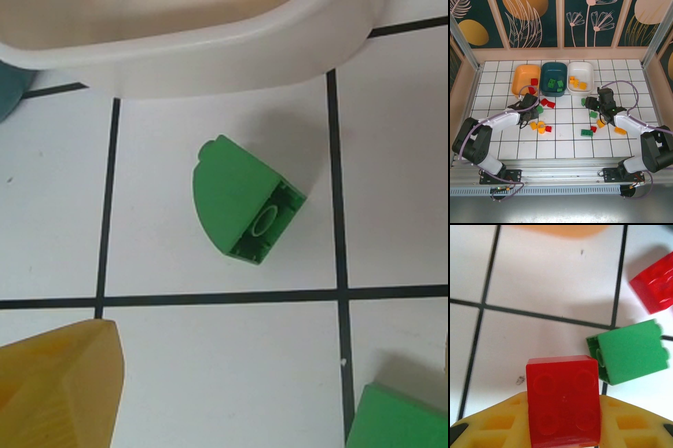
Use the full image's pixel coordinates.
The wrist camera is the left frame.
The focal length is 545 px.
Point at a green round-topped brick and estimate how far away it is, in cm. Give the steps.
Location: (247, 200)
Edges: (209, 236), (262, 161)
Apparent size = √((262 − 209)² + (236 − 161)²) = 92 px
Physical size ≈ 3.0 cm
Distance = focal length × physical size / apparent size = 545 × 3.0 / 92 = 17.8 cm
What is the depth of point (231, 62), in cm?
18.3
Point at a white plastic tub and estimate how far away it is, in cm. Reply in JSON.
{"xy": [241, 58], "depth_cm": 17.9}
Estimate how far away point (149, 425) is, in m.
0.196
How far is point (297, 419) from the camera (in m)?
0.181
